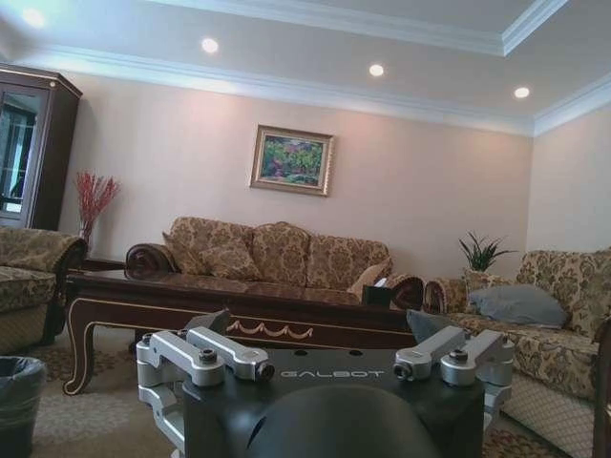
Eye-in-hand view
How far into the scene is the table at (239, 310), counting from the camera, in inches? About 65.0 in
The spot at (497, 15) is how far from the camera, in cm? About 274.5 cm
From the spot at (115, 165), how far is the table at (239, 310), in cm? About 278.3 cm
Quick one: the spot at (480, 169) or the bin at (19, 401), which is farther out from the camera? The spot at (480, 169)
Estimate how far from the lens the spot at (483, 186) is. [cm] About 398.3 cm
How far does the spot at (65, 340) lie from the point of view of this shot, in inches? About 92.0 in
